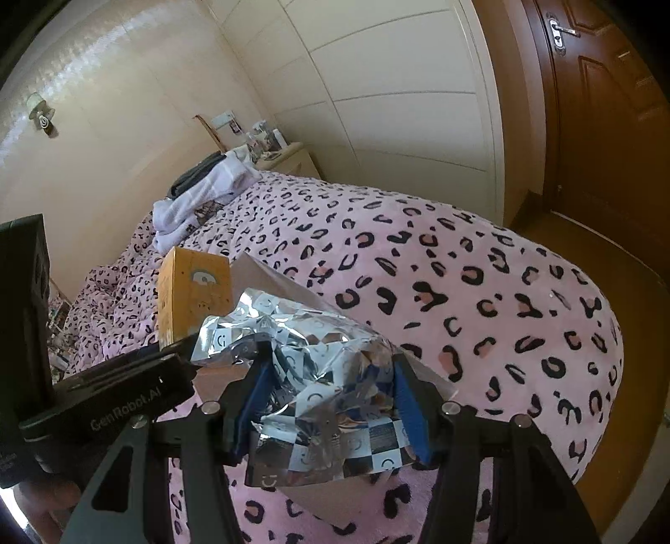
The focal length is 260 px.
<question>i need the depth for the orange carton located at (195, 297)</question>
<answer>0.148 metres</answer>
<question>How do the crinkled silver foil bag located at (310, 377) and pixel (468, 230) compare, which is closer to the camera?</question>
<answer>The crinkled silver foil bag located at (310, 377)</answer>
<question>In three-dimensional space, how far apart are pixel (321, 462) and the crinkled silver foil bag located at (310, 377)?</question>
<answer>0.037 metres</answer>
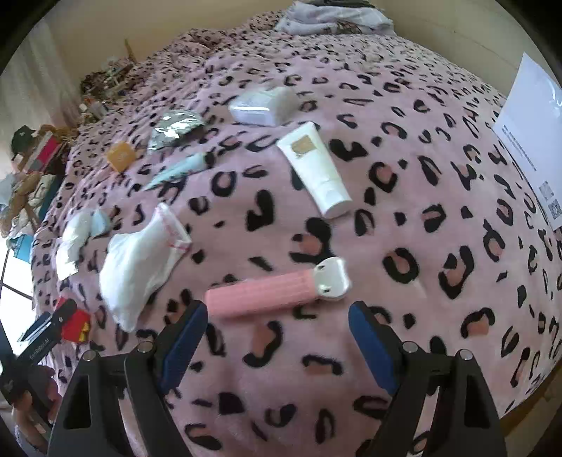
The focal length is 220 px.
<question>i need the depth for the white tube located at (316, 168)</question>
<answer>0.182 metres</answer>
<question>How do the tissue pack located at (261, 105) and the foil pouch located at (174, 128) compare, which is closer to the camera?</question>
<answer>The tissue pack</answer>
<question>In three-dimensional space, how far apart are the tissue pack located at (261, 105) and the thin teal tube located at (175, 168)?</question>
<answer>0.136 metres</answer>
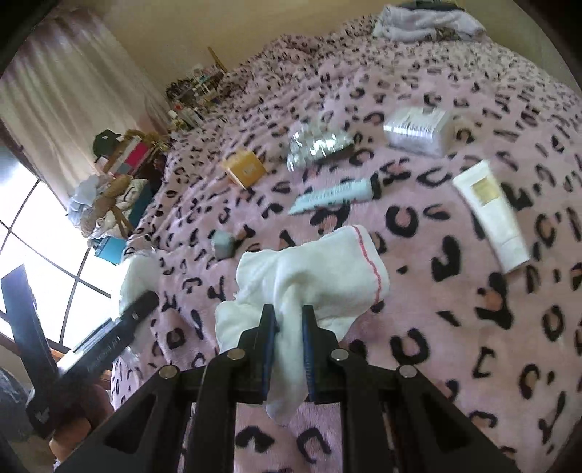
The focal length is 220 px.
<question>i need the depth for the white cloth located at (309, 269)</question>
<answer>0.116 metres</answer>
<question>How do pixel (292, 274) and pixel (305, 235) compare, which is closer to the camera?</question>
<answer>Pixel (292, 274)</answer>
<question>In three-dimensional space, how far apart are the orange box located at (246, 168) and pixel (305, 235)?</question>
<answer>0.164 metres</answer>
